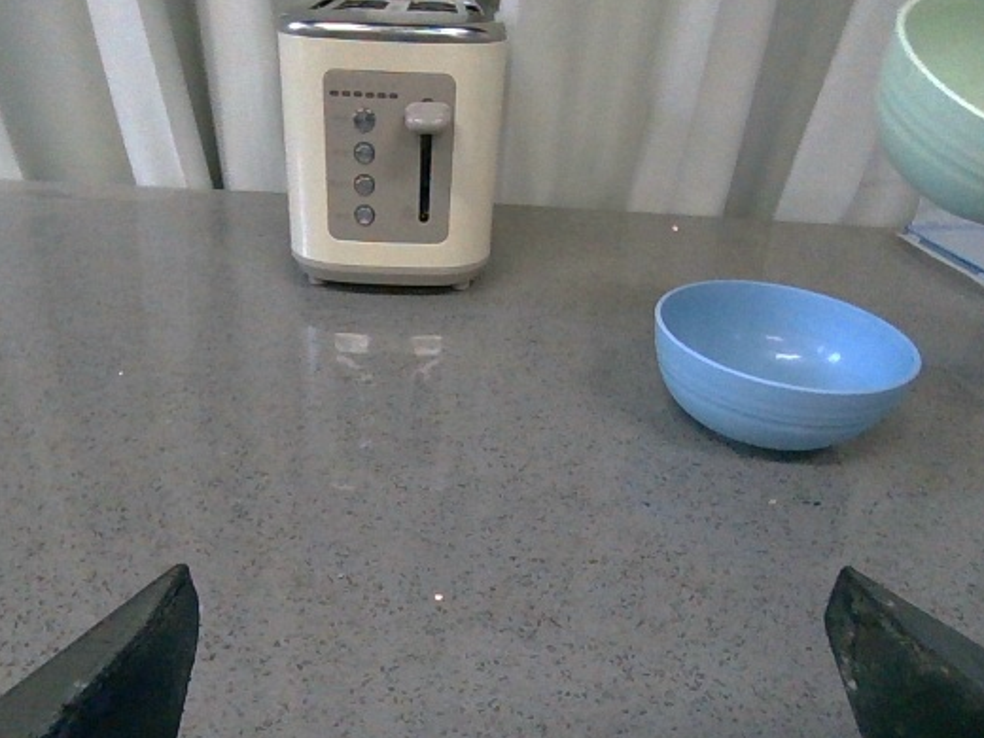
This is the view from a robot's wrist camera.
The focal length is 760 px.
Q1. In this image, how far are the gripper's fingertips from the blue bowl at (778, 366)?
A1. Roughly 423 millimetres

Q2. In this image, how far are the gripper's fingertips from the green bowl at (967, 69)?
A2. Roughly 432 millimetres

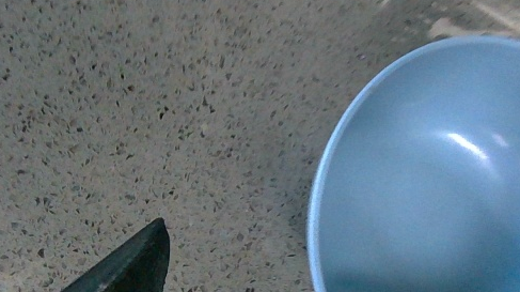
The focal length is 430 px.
Q3. In this image, how far are the gripper's fingertips from the blue bowl at (479, 135)?
A3. Roughly 129 millimetres

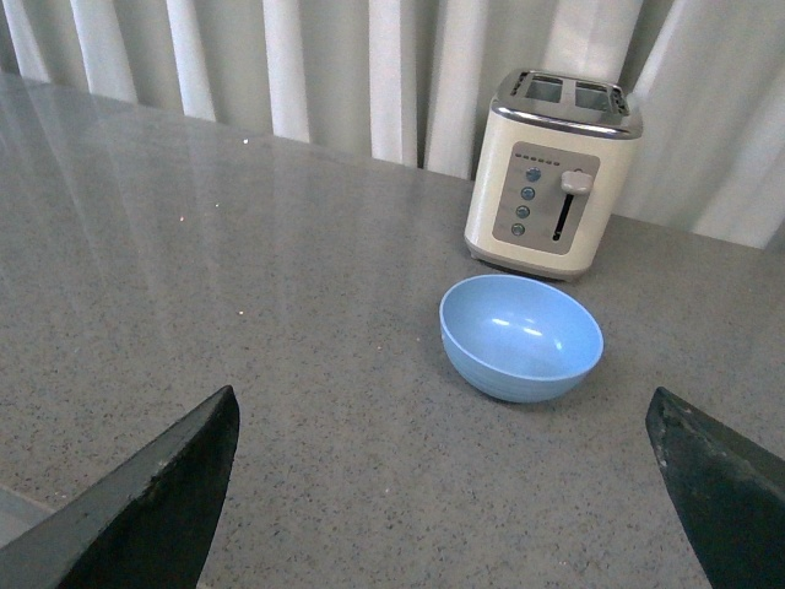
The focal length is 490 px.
Q4. In this image, how far are the gripper's fingertips from the blue bowl at (519, 338)?
A4. Roughly 380 millimetres

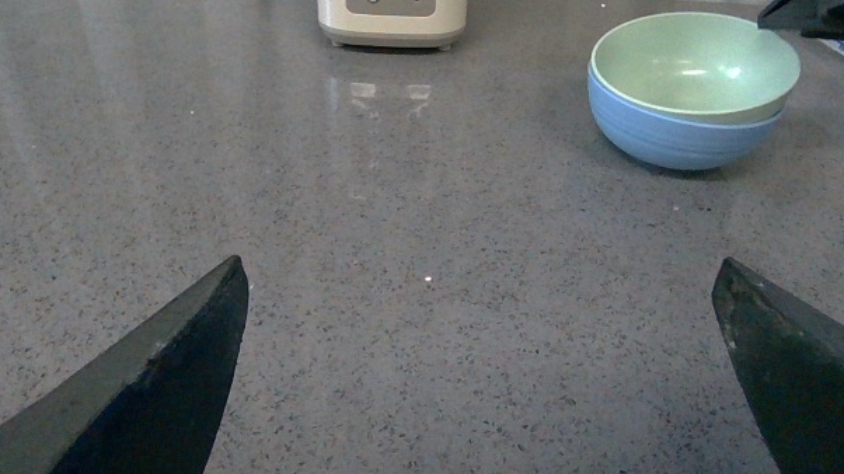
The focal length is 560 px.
Q5. In this image, how far are the gripper's fingertips from the green bowl at (708, 68)?
A5. Roughly 429 millimetres

